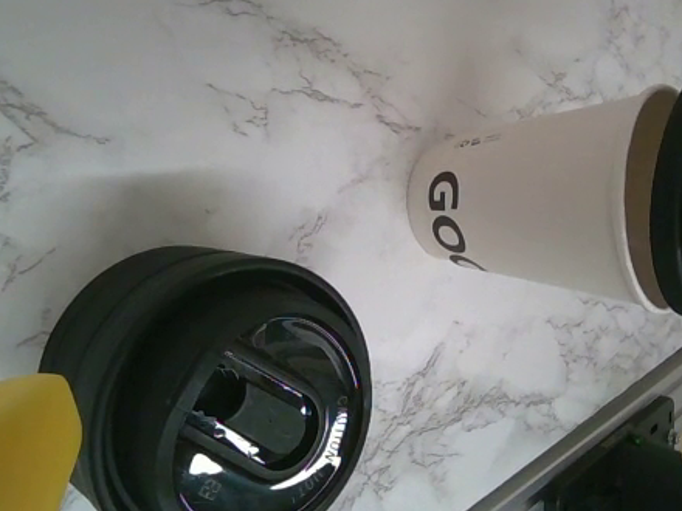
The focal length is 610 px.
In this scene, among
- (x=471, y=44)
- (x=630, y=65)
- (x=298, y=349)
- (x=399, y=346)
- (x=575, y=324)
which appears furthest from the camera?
(x=630, y=65)

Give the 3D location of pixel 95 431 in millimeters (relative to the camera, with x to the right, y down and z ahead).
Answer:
(-59, 42, 151)

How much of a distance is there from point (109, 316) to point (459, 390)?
8.23 inches

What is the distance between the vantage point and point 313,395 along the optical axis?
17.5cm

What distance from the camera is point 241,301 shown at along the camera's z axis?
0.534 feet

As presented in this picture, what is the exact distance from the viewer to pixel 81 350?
6.65 inches

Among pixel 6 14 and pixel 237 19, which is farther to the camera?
pixel 237 19

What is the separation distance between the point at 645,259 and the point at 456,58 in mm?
156

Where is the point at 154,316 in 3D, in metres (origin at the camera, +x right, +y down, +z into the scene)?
(-0.047, 0.015, 0.157)

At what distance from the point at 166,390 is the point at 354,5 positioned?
0.606ft

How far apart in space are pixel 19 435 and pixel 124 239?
12.3 centimetres

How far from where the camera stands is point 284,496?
0.570 ft

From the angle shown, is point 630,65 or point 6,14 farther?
point 630,65

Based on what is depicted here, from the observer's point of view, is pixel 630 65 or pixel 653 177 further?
pixel 630 65

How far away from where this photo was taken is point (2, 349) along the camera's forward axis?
7.13 inches

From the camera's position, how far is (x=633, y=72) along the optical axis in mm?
446

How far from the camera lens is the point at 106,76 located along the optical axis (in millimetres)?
193

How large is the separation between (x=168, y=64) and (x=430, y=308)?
0.556 ft

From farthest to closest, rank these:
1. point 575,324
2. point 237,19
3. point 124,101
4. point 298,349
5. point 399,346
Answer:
point 575,324 → point 399,346 → point 237,19 → point 124,101 → point 298,349

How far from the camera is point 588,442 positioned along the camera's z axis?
422mm

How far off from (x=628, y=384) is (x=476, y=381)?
20.6 centimetres

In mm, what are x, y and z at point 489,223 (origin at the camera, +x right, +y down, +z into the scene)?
(61, -13, 248)

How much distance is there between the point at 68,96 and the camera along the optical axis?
0.187m
